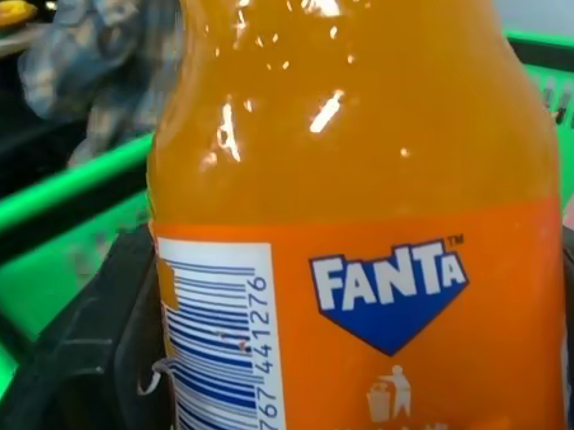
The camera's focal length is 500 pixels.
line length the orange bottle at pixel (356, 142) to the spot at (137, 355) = 4.0 centimetres
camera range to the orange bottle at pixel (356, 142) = 6.0 centimetres
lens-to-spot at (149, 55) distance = 82.6 centimetres
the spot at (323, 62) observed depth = 6.3 centimetres
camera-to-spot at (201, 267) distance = 6.4 centimetres
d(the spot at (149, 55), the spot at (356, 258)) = 84.9 centimetres
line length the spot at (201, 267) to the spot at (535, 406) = 4.8 centimetres
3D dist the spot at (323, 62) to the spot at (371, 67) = 0.6 centimetres
